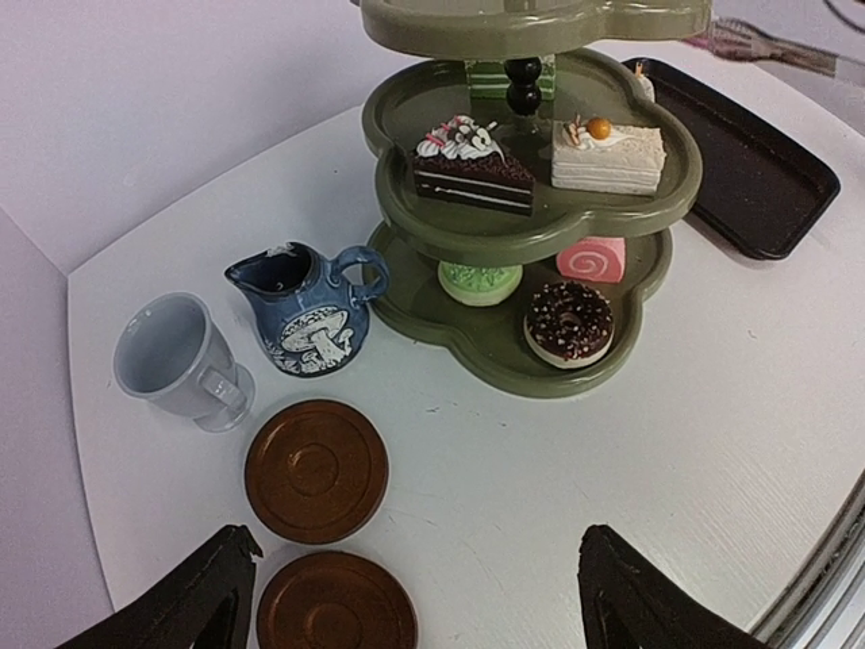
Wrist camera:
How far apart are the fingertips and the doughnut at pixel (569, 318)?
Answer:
Approximately 263 mm
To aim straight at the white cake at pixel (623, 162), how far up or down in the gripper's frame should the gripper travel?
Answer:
Up: 67 mm
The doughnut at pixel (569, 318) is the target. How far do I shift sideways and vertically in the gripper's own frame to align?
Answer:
Right: 109 mm / down: 53 mm
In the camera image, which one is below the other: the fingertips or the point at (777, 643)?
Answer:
The point at (777, 643)
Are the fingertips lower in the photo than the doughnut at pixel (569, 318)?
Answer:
Yes
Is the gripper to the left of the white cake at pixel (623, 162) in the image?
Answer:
Yes
